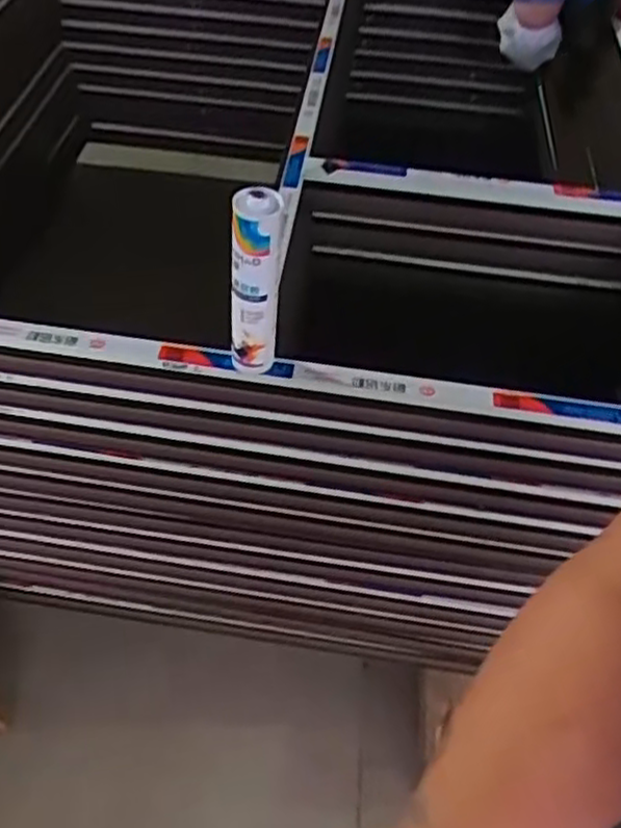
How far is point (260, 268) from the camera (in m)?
0.781
